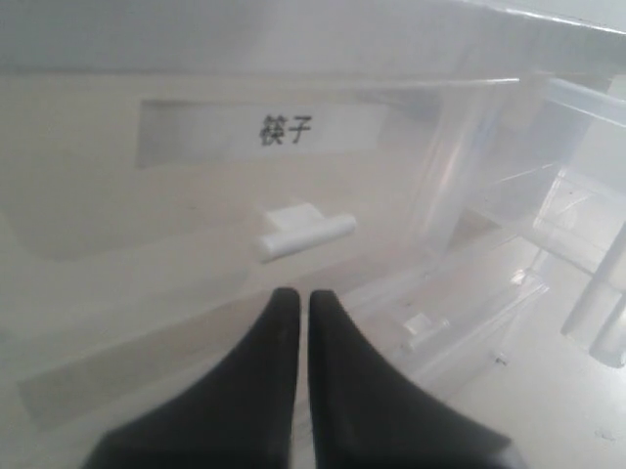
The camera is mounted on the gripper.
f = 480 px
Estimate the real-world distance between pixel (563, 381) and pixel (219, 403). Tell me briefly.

0.365 meters

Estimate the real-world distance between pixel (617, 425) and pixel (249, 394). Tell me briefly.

0.358 meters

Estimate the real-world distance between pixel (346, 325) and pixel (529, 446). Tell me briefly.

0.273 meters

